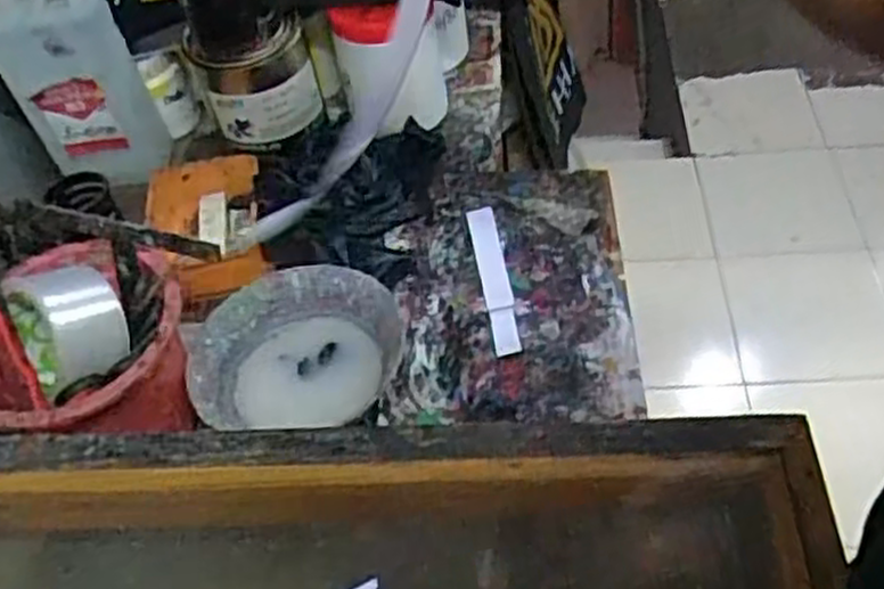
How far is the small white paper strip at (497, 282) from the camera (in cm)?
76.3
